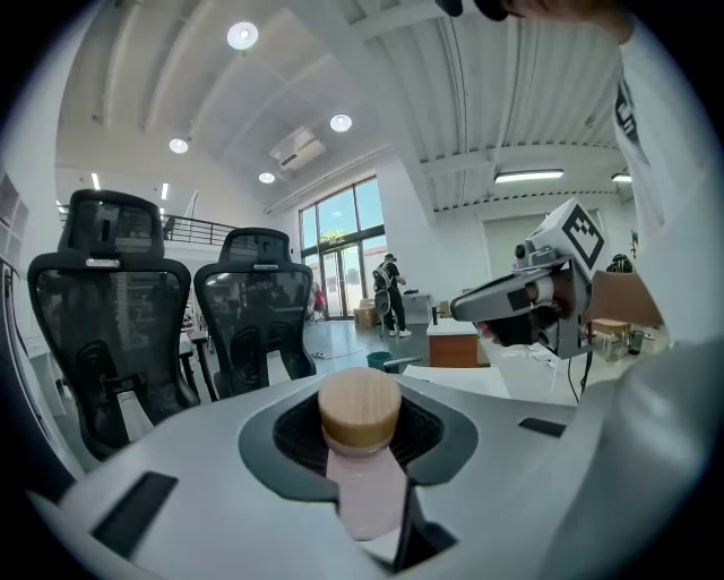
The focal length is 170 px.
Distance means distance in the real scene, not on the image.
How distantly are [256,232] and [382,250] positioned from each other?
13.869 feet

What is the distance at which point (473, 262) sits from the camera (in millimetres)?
3366

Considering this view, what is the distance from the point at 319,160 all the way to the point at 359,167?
1.293 metres

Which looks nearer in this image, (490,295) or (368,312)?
(490,295)

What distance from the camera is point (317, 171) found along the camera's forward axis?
4.687m

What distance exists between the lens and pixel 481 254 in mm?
3279

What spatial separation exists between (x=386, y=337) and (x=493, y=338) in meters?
3.034

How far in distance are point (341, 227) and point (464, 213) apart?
352.8 centimetres

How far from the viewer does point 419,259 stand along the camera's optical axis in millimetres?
3912

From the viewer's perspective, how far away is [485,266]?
10.633ft

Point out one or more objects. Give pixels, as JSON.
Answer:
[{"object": "pink bottle", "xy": [362, 450]}]

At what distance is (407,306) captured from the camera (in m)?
3.568

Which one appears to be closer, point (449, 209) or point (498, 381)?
point (498, 381)

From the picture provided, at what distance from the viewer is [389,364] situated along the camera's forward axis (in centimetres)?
43.8

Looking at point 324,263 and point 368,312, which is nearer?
point 368,312

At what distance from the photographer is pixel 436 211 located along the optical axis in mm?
3627

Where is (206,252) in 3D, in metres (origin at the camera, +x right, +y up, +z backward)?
(-4.240, 1.080, -3.742)

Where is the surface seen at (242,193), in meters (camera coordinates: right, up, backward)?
(-3.972, 3.336, -4.681)
